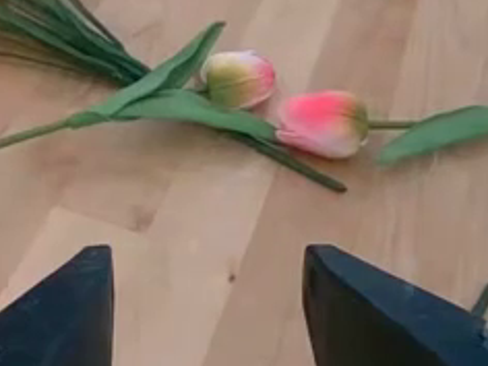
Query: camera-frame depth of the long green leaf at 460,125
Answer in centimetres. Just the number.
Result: 35.6
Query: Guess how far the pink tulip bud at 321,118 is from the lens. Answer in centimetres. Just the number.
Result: 33.4
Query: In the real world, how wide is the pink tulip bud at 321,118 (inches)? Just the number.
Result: 1.7
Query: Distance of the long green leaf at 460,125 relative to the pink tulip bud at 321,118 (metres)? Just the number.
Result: 0.083
